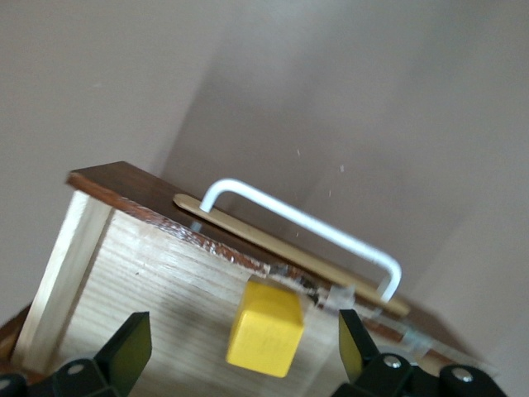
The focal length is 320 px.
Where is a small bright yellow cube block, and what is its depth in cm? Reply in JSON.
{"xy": [267, 328], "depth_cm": 23.1}
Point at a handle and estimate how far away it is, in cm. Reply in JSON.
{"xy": [344, 240], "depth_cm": 23.7}
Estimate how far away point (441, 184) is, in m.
0.374
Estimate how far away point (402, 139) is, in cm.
36.1
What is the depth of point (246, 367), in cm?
24.2
